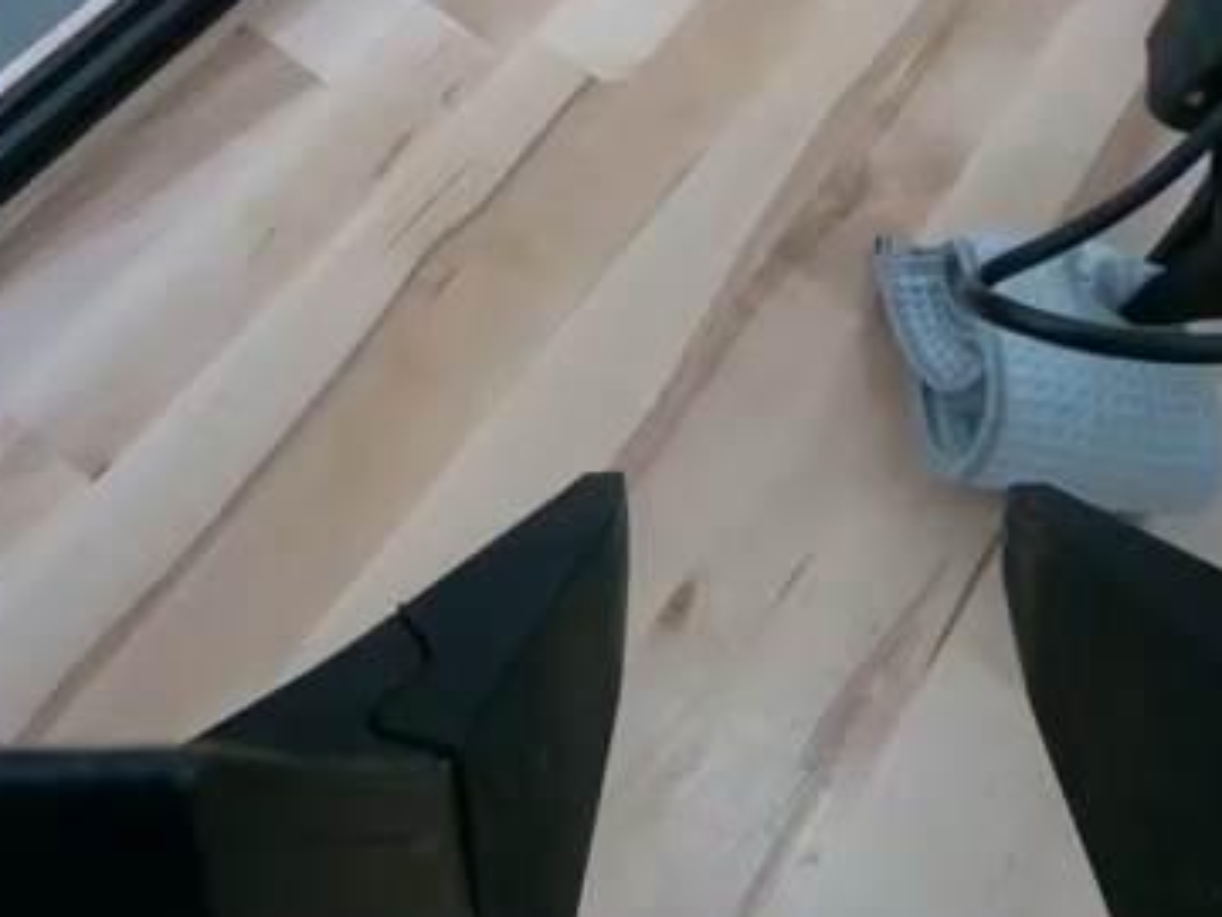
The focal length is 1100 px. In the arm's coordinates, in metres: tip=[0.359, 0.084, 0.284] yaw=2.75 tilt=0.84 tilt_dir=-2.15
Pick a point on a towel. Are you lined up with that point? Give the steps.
Towel: pixel (1050, 395)
Going straight down, the gripper lands at: (587, 776)
Gap right in the picture ≈ 0.141 m
Gap up in the picture ≈ 0.114 m
Picture right, in the arm's axes = (cos(yaw), sin(yaw)) = (cos(2.75), sin(2.75)) = (-0.924, 0.382)
Picture up, in the arm's axes = (-sin(yaw), cos(yaw)) = (-0.382, -0.924)
Move = gap right × picture right + gap up × picture up = 0.141 × (-0.924, 0.382) + 0.114 × (-0.382, -0.924) = (-0.174, -0.051) m
Goal = tip + move = (0.359, 0.084) + (-0.174, -0.051) = (0.185, 0.033) m
Length of the move = √((-0.174)² + (-0.051)²) = 0.181 m
Lined up (within 0.02 m)? 0.181 ≥ 0.02, so no
